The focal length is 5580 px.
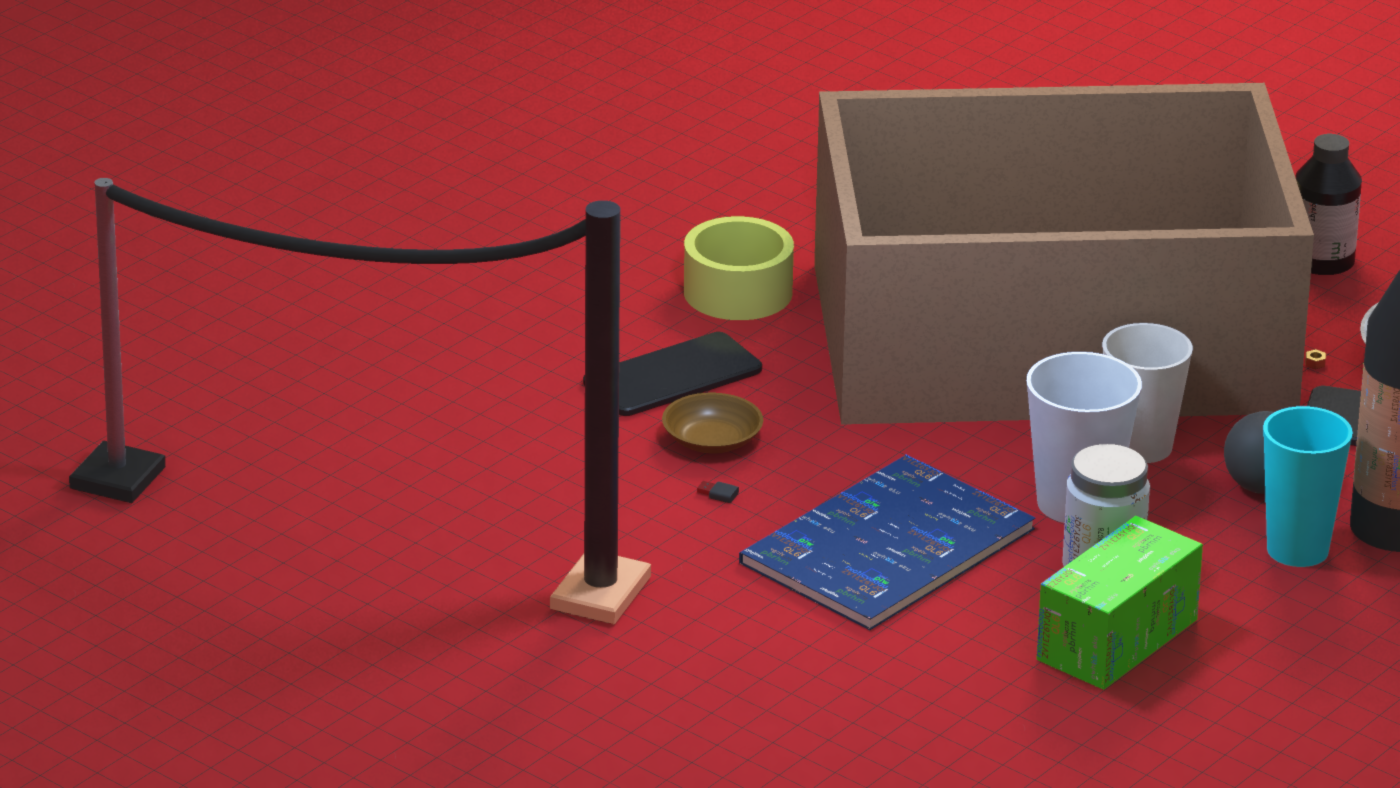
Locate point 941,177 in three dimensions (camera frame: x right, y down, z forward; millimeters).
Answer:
(206, -184, 4753)

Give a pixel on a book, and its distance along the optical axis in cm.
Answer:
[887,541], 441.5 cm

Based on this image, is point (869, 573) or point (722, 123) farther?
point (722, 123)

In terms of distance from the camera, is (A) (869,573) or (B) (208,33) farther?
(B) (208,33)

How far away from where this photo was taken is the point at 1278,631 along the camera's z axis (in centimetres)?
433.4

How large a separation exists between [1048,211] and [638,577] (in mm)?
620

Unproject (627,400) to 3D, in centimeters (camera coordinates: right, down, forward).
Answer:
(-6.0, 0.5, 459.7)

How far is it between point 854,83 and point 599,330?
36.27 inches

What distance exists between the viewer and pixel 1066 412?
4.39m

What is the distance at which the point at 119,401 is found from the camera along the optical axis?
4453mm

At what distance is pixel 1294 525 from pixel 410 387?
0.75 meters

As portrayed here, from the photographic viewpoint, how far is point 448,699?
13.908ft

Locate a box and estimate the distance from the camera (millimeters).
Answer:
(1119, 602), 4237 millimeters

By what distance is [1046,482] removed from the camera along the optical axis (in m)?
4.45

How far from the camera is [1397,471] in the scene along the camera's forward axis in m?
4.39

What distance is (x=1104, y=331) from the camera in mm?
4555

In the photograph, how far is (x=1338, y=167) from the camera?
4764 mm

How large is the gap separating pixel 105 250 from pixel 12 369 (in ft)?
0.98

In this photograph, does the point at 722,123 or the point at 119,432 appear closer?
the point at 119,432
